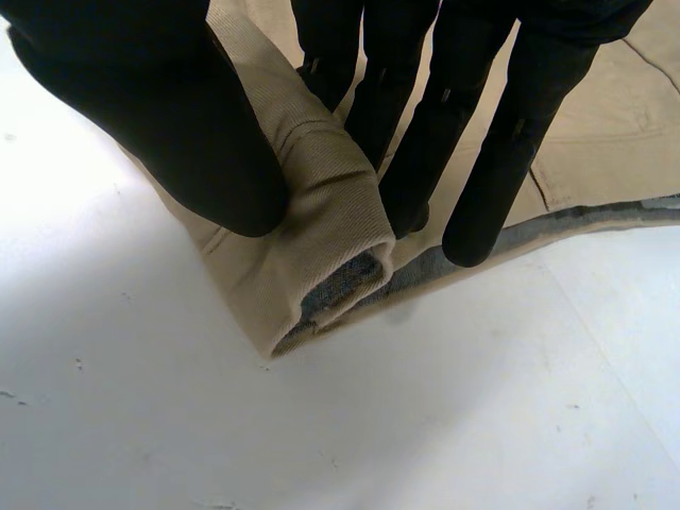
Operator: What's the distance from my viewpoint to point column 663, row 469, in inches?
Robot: I'd estimate 7.1 inches.
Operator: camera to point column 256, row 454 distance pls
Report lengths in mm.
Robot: Around 123 millimetres.
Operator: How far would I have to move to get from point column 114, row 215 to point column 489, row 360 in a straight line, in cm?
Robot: Approximately 14.6 centimetres.
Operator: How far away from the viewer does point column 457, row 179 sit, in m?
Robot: Roughly 0.195 metres from the viewpoint.
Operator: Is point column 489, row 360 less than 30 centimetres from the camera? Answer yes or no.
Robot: yes
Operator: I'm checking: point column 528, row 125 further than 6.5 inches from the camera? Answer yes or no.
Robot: no
